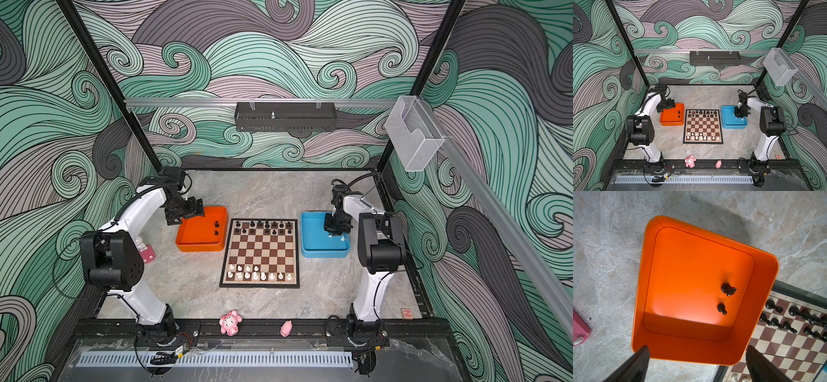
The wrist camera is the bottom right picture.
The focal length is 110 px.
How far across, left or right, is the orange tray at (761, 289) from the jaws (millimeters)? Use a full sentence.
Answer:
Centering the tool tip on the orange tray at (761, 289) calls for a sideways translation of 107 mm right.
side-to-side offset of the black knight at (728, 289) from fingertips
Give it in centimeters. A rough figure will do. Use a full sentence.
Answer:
The left-right offset of the black knight at (728, 289) with respect to the end effector is 6 cm right.
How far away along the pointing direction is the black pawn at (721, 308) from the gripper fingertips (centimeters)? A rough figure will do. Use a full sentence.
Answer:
Counting only the direction the gripper points, the black pawn at (721, 308) is ahead of the jaw tips by 11 cm.
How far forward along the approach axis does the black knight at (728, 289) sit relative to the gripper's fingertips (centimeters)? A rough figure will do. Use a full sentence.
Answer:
To be level with the black knight at (728, 289), the gripper must still advance 11 cm.
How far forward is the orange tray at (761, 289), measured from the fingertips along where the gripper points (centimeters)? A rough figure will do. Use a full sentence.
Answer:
The along-axis distance from the fingertips to the orange tray at (761, 289) works out to 9 cm.
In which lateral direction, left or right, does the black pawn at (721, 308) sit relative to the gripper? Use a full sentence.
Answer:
Measured against the claw, the black pawn at (721, 308) lies right.
